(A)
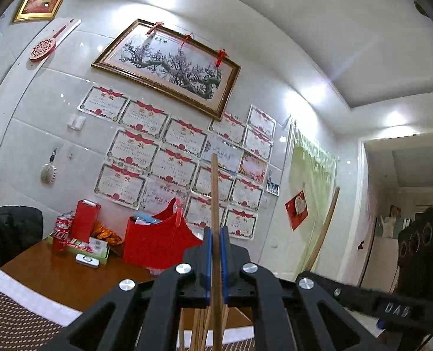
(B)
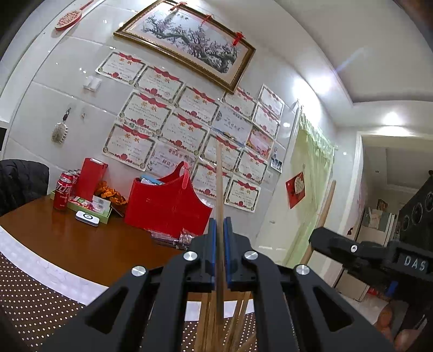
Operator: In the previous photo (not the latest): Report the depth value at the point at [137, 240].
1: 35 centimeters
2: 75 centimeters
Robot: 2
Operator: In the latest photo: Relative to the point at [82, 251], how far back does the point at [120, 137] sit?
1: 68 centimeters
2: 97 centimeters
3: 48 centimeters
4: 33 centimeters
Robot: 3
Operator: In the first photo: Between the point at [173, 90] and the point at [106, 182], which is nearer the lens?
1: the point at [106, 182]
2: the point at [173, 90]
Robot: 1
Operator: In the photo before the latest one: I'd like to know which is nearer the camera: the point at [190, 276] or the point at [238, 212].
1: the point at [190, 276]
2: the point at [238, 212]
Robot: 1
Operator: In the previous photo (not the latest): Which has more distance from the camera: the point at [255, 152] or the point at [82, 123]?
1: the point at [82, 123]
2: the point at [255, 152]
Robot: 2
